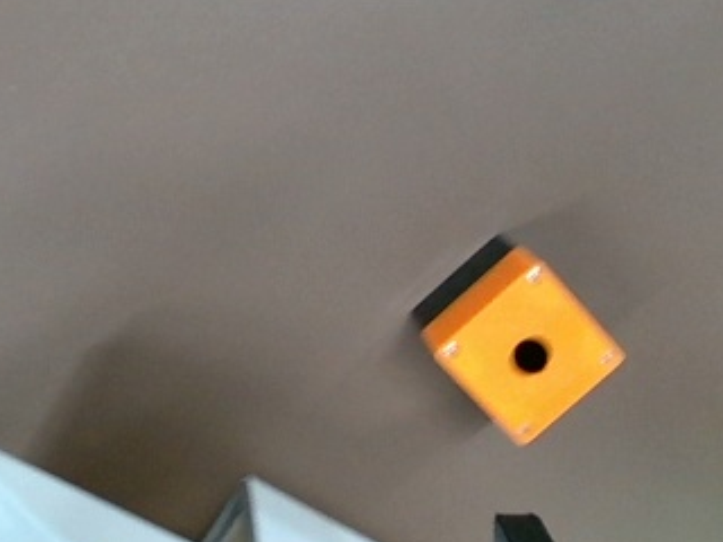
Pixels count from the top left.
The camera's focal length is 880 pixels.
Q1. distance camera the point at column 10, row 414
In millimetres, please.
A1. about 501 mm

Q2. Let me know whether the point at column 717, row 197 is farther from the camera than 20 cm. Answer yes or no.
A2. yes

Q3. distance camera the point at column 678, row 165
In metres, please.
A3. about 0.527 m

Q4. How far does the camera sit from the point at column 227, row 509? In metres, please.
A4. about 0.537 m

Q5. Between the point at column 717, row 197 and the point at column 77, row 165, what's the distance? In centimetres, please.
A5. about 37.5 cm

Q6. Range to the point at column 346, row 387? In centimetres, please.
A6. about 53.2 cm

